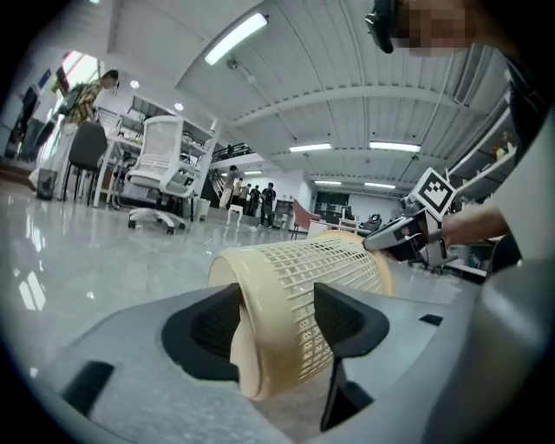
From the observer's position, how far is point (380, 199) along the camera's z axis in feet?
16.105

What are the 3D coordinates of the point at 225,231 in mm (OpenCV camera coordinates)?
(-713, 167, 1767)

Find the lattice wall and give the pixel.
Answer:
[304, 285]

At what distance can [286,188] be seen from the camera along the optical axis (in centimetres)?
543.6

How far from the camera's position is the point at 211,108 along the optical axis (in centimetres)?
265.2

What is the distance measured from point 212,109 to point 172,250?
392.8 cm

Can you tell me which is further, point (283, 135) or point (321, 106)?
point (283, 135)

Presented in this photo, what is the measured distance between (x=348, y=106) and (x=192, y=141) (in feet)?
10.948

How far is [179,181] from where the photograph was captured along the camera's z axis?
63.04 inches

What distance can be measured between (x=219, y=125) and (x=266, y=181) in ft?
10.389

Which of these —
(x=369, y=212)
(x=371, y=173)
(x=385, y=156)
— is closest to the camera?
(x=385, y=156)

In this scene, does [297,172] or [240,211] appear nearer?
[240,211]

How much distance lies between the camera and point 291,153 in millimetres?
4501

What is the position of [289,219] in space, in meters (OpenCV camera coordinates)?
(0.526, 0.022, 5.400)

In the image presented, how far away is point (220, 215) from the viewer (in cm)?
370.9

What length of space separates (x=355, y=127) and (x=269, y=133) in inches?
98.42

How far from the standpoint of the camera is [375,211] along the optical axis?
4.970 metres

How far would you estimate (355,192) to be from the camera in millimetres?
5177
